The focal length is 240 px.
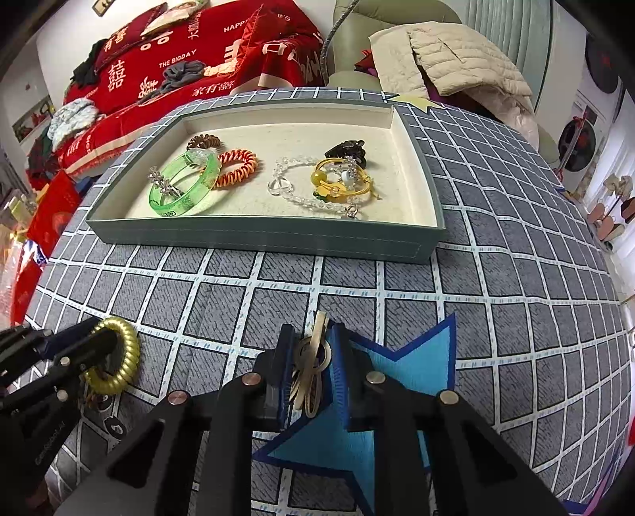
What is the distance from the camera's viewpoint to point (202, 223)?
139 mm

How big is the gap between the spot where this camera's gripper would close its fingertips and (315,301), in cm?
2.2

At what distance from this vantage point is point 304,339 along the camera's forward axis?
0.125 metres

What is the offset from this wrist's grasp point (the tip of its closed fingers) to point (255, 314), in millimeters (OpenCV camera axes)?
(-33, -12, 8)

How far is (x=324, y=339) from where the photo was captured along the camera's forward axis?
127 millimetres

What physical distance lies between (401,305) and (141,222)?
18.4cm

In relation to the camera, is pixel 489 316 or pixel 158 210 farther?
pixel 158 210

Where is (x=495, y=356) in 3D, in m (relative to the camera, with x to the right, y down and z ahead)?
(0.115, 0.053, 0.112)

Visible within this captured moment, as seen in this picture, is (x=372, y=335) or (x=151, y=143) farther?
(x=151, y=143)

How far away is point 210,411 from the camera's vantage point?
62 mm

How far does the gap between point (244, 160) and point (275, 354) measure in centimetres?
18.8

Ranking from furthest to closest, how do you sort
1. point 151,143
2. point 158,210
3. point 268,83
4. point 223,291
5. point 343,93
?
point 268,83, point 343,93, point 151,143, point 158,210, point 223,291

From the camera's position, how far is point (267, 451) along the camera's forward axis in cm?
9.6

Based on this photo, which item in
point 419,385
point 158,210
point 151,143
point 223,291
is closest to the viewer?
point 419,385

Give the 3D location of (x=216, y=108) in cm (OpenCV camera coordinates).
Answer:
(-12.3, -21.5, 25.2)

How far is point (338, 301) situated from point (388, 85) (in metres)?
0.653

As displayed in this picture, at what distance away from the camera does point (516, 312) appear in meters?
0.125

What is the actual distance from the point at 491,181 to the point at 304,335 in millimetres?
255

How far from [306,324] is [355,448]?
0.238ft

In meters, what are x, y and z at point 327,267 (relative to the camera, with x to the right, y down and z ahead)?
(0.011, -0.003, 0.152)

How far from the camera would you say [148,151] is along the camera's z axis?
21.9 cm

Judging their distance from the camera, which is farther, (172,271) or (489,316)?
(172,271)

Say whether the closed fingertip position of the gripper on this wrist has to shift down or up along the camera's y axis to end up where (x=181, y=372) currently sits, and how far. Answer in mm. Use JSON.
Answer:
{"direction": "down", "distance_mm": 22}

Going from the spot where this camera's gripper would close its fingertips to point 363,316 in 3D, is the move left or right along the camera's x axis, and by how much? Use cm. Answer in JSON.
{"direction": "right", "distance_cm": 2.9}

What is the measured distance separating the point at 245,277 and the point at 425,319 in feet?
0.370

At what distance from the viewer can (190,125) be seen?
0.269 meters

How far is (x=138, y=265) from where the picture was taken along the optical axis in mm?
161
